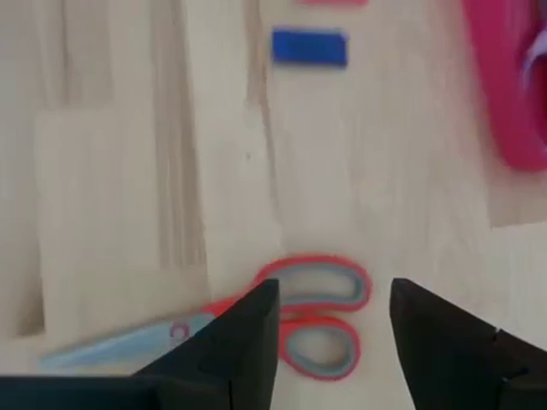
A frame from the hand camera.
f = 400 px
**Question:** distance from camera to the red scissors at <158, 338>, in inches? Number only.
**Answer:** 9.2

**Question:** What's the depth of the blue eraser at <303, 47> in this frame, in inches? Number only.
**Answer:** 10.1

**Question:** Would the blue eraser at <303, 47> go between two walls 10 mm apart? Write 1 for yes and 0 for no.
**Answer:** 0

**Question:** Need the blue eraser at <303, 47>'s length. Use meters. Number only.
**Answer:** 0.048

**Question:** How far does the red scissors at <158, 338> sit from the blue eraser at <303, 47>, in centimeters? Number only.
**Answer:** 20.0

